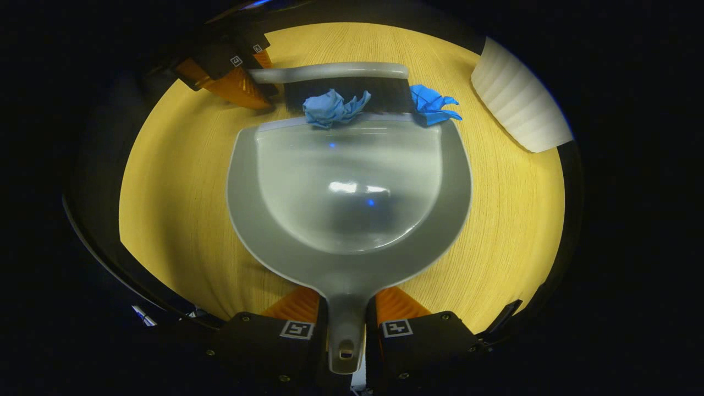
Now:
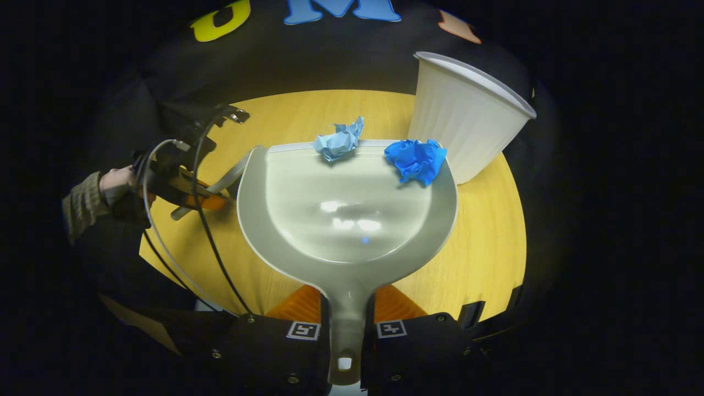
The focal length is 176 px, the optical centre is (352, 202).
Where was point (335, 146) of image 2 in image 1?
moved
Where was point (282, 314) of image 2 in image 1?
on the gripper
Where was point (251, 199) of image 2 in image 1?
moved
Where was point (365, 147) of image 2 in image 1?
moved
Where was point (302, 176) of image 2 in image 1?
moved
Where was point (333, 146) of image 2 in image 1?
moved
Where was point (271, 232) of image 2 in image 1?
moved
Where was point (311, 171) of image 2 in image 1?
moved
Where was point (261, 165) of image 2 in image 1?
moved
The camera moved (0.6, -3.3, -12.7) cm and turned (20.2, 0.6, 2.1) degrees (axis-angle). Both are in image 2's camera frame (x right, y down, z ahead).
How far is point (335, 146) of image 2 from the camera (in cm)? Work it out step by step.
Match in image 1: it moved, so can't triangulate
Estimated depth ≈ 14.3 cm
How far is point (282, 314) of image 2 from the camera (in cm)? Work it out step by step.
Match in image 1: it moves with the camera, so can't triangulate
Estimated depth ≈ 7.5 cm
